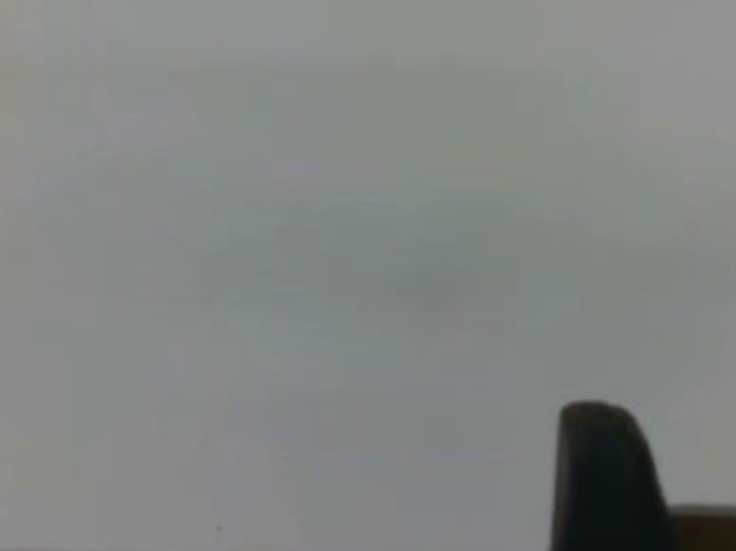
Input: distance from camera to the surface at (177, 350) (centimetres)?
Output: Depth: 49cm.
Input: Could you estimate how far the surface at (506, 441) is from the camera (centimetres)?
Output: It's 48cm away.
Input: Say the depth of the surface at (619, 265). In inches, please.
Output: Looks like 20in.
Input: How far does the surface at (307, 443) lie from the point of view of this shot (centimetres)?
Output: I'd estimate 48cm.
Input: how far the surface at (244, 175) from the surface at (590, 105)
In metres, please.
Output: Around 0.16m, point to point.
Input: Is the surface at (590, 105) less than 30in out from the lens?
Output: Yes
